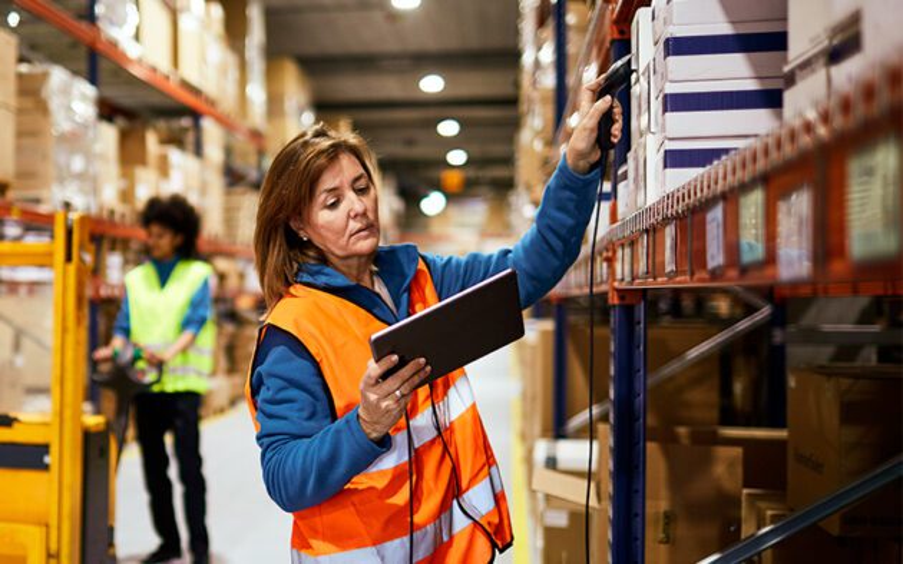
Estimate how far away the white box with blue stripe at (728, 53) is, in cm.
137.8
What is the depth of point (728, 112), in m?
1.37
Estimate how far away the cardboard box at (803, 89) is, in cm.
95.2
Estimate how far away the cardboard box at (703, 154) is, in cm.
138.1
